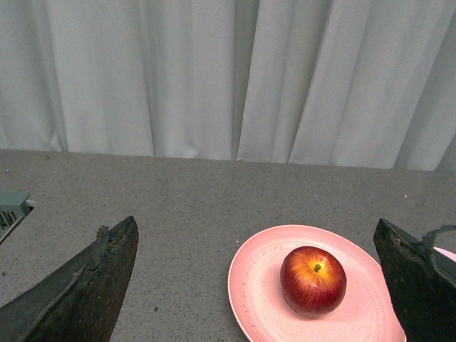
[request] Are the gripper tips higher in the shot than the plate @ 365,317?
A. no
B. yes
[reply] B.
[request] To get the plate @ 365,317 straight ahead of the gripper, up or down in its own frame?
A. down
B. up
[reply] A.
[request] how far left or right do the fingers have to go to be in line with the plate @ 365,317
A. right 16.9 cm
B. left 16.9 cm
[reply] A.
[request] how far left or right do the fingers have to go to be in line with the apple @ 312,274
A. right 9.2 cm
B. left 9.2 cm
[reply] A.
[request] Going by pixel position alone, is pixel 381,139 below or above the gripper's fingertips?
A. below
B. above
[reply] B.
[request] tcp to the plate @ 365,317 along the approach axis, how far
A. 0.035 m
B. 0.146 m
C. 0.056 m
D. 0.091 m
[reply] B.
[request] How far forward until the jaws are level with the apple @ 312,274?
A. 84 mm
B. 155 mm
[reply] B.
